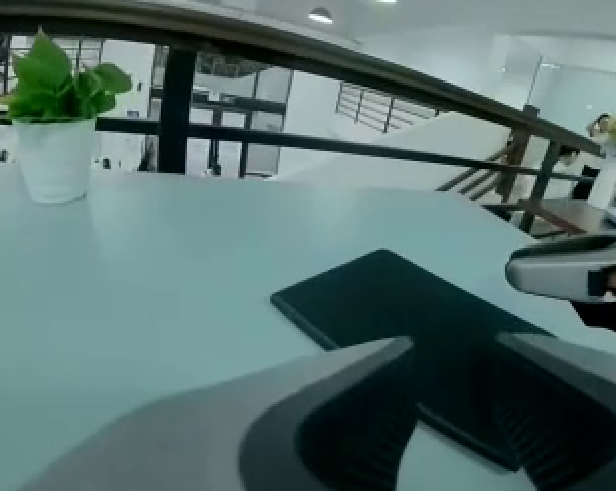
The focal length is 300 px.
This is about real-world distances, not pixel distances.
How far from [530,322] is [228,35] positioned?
0.71 metres

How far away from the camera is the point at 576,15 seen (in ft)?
5.42

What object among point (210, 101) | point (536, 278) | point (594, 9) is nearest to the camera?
point (536, 278)

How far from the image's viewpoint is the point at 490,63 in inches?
119.77

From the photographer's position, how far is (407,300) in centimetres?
30.1

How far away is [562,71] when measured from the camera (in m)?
3.33

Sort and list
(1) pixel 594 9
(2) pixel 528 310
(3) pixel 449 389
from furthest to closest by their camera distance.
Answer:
(1) pixel 594 9, (2) pixel 528 310, (3) pixel 449 389

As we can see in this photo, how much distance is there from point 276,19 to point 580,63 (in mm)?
6039

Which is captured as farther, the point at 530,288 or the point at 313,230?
the point at 313,230

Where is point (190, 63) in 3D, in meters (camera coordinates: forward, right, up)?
(0.600, -0.269, 0.352)

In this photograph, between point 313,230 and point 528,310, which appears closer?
point 528,310

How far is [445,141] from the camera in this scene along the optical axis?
8.043 feet

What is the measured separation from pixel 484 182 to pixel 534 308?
9.667 feet

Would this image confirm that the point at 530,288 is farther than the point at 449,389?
No

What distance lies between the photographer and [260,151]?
7.37 meters

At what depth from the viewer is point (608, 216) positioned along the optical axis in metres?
0.71

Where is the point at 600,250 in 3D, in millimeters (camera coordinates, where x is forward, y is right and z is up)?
(146, 197, -13)

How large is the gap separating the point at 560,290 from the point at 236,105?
306.94 inches

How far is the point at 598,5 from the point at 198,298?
12.171 feet

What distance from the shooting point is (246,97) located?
23.331 ft

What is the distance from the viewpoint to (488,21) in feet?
9.09

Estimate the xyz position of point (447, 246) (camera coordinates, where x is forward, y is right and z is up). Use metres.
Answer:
(0.414, 0.198, -0.006)

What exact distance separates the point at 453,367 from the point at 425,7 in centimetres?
555.4
